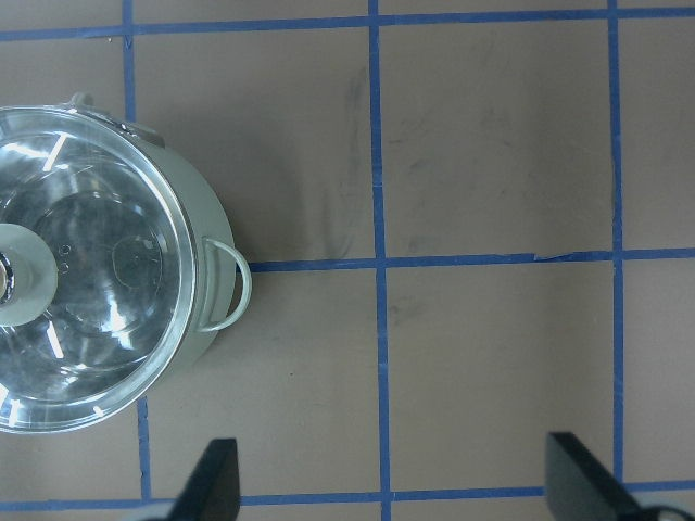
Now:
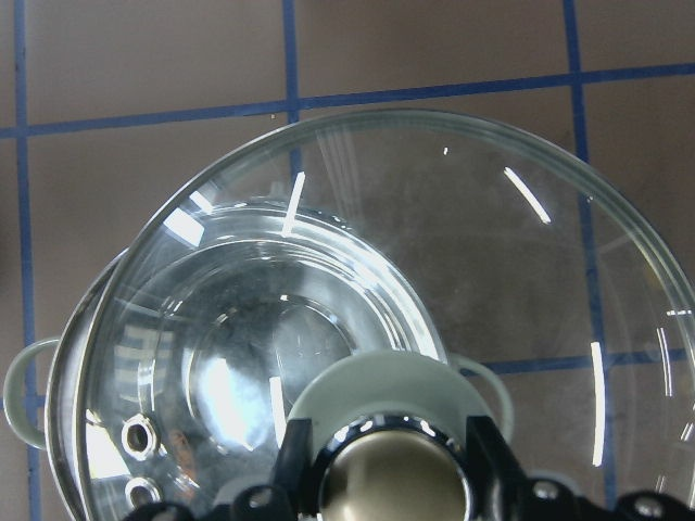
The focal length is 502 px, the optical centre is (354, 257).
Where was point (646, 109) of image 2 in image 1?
[431, 51]
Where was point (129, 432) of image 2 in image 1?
out of view
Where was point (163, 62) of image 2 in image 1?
out of view
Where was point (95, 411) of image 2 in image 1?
out of view
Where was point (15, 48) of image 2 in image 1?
out of view
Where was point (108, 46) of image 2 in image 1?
out of view
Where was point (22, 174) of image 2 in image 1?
out of view
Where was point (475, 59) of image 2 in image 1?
out of view
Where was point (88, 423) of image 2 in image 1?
out of view
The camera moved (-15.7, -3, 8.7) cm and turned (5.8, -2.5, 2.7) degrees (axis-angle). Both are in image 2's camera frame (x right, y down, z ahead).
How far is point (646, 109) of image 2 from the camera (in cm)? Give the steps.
In image 1: (431, 51)
Lens distortion: small
Without the rotation = (431, 51) rotated by (-5.8, 2.5, -2.7) degrees = (442, 103)
Disparity in x = 442 − 646 = -204 px
Pixels from centre = 442 − 354 = 88 px
Depth = (focal length × move right − pixels from centre × move ahead) / disparity = (502 × (-15.7) − 88 × 8.7) / (-204) = (-7881.4 − 765.6) / (-204) = -8647 / (-204) = 42.4 cm
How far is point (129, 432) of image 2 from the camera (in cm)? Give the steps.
In image 1: out of view, so can't triangulate
Depth by eye ≈ 20.9 cm
